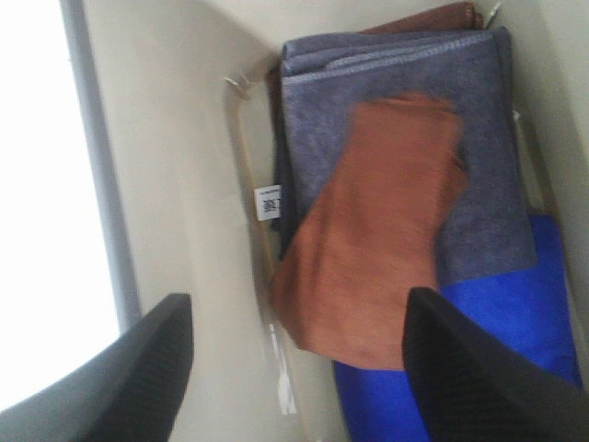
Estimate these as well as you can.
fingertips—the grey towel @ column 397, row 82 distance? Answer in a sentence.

The distance from the fingertips to the grey towel @ column 397, row 82 is 9.9 inches.

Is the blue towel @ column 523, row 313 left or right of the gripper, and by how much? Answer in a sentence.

Lining my fingers up with the blue towel @ column 523, row 313 takes a sideways move of 5.8 inches right.

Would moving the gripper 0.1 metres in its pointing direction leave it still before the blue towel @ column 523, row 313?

yes

